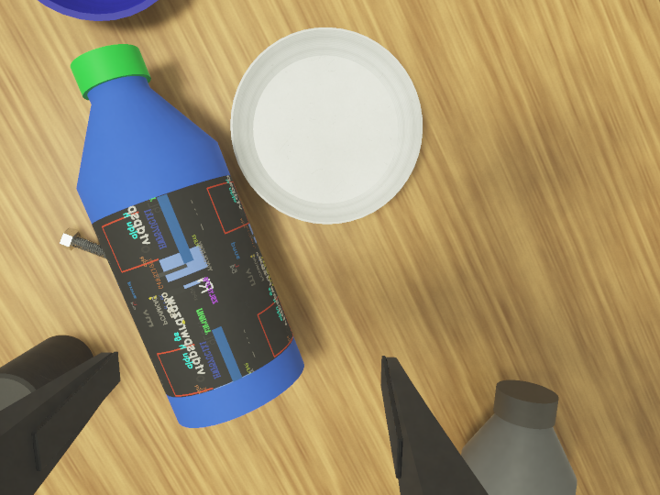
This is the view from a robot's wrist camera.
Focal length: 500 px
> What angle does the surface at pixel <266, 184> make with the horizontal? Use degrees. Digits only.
52
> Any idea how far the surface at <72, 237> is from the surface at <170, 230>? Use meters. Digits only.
0.083
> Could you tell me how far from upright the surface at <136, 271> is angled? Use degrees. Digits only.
62
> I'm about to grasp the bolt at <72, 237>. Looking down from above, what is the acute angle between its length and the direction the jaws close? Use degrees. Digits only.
22
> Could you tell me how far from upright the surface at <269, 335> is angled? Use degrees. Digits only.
39
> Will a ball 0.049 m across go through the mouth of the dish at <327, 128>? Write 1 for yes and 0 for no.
1
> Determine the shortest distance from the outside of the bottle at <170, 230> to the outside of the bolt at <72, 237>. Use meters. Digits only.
0.013
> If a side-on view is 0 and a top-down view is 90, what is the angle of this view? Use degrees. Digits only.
82
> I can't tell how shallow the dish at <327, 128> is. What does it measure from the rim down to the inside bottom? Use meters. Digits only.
0.012
